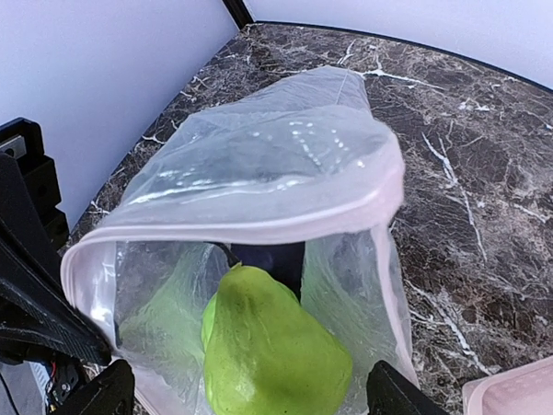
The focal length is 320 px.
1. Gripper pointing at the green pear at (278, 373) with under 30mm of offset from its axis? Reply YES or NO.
YES
